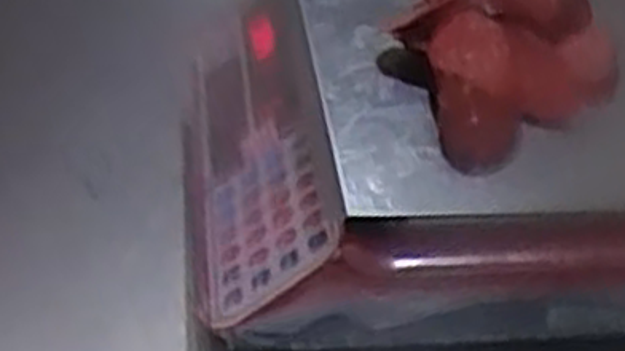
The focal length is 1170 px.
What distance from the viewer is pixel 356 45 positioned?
705mm

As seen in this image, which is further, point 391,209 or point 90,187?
point 90,187

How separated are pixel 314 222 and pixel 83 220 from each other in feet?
0.642

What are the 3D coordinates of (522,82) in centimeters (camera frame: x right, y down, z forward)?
(12.0, -5.3, 65.9)

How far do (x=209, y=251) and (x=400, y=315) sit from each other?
127mm

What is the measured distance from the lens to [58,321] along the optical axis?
674 millimetres

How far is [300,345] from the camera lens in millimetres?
605

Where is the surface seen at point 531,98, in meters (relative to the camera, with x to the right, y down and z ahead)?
(0.125, -0.044, 0.656)

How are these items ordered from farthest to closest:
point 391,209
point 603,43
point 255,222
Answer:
point 603,43 → point 255,222 → point 391,209

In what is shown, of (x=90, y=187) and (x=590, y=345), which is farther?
(x=90, y=187)

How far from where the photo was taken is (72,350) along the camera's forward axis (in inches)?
26.03

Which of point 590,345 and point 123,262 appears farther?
point 123,262

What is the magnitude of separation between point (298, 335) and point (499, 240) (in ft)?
0.376

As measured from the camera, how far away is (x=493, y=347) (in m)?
0.620

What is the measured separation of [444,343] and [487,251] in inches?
2.15

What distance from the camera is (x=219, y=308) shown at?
0.616 metres

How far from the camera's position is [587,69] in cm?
72.6

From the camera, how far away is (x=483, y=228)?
599mm

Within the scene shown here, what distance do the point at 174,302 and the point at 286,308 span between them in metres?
0.100

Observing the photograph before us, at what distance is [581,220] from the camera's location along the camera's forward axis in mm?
618

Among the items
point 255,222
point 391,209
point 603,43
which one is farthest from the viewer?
point 603,43

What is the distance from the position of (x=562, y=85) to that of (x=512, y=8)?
0.226 feet

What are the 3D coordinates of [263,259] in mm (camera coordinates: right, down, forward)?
(-25, 44, 631)
